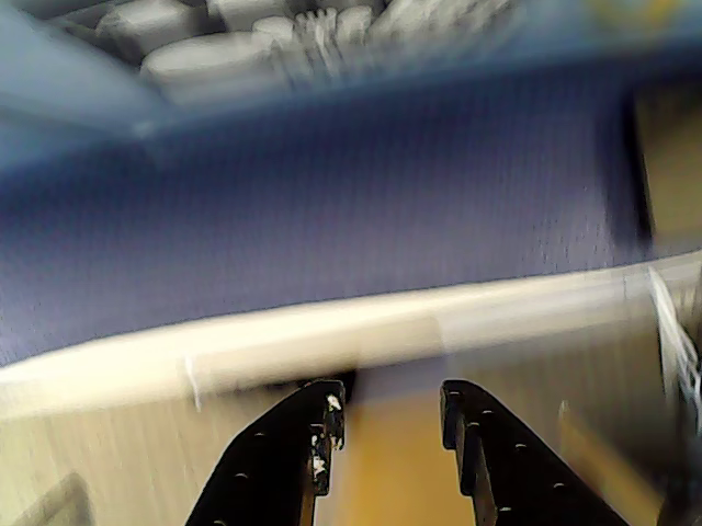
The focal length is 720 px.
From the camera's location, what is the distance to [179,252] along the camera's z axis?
0.30 m
